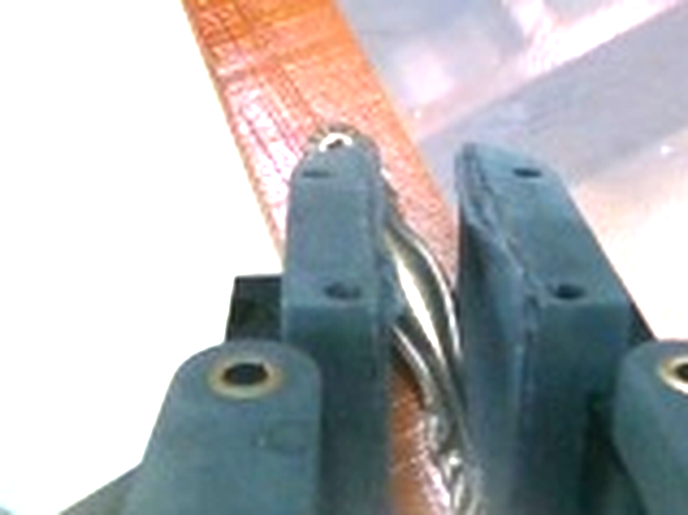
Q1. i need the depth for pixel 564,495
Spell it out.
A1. nine centimetres

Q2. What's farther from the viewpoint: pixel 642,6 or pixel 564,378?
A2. pixel 642,6

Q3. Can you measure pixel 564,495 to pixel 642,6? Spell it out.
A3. sixteen centimetres

